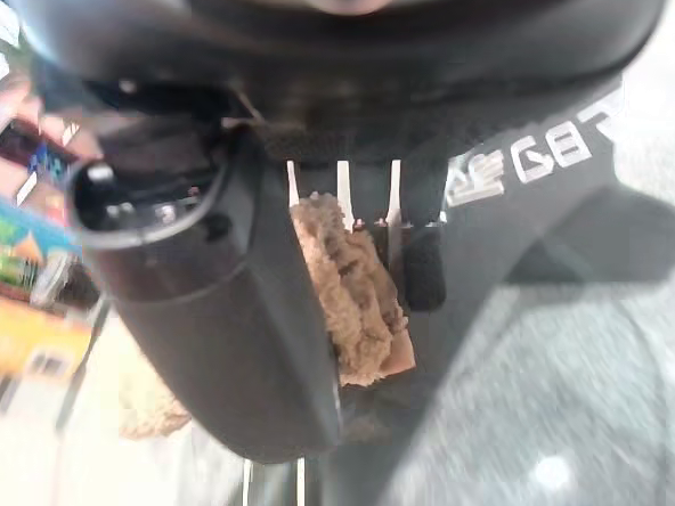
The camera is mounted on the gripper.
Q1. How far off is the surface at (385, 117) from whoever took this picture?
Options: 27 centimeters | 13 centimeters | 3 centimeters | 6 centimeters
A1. 6 centimeters

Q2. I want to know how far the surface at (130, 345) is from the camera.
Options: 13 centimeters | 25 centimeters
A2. 13 centimeters

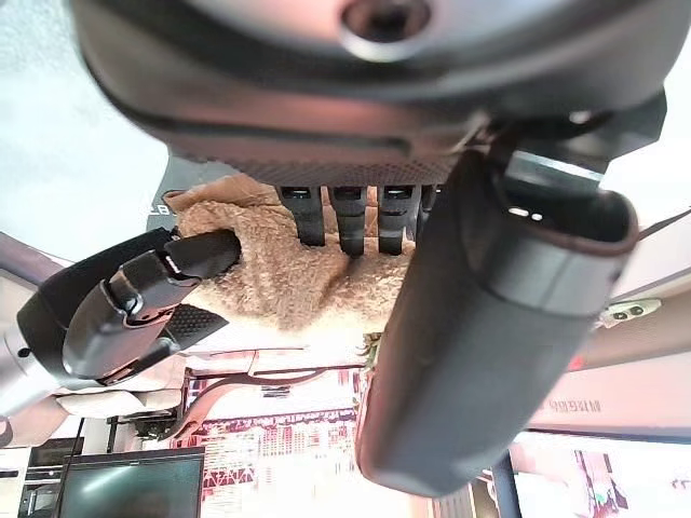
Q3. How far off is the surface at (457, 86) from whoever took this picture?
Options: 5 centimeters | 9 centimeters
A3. 5 centimeters

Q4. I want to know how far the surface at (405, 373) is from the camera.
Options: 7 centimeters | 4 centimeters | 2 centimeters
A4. 7 centimeters

